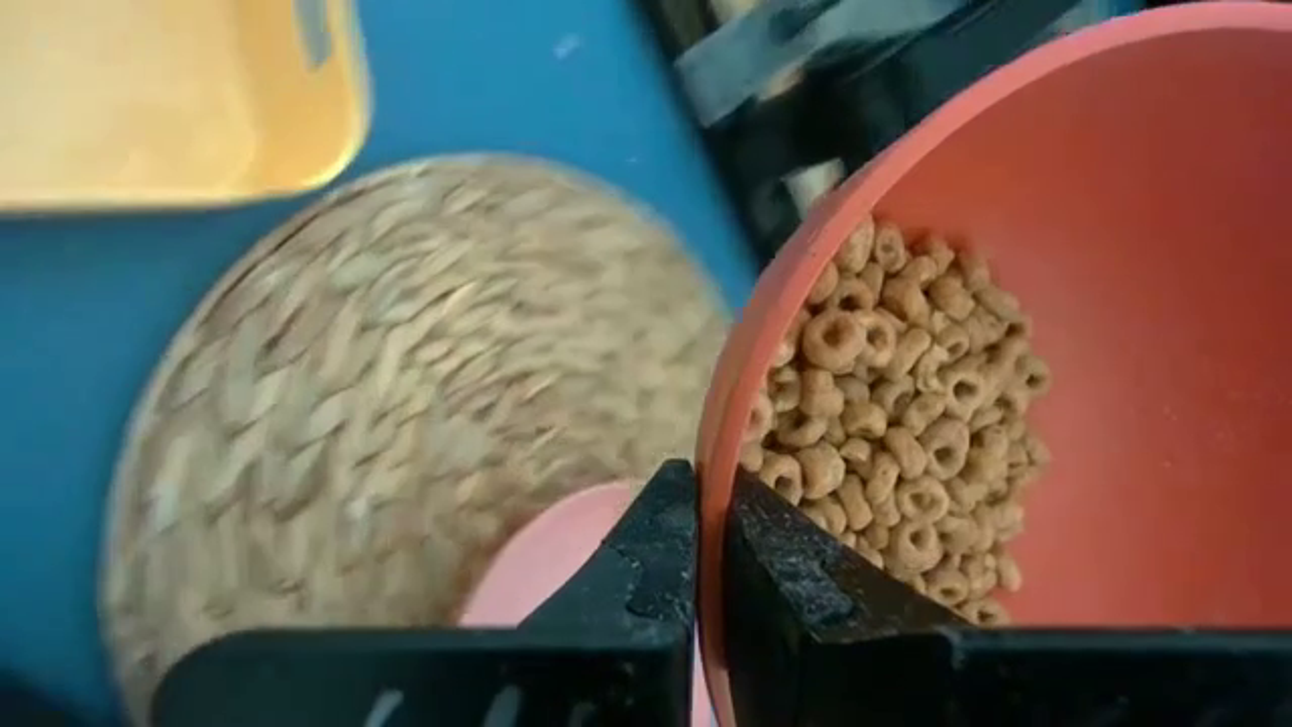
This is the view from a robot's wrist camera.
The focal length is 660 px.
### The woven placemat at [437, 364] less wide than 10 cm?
No.

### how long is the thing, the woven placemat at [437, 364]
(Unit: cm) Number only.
32.7

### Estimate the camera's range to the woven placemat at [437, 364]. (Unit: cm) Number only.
31.4

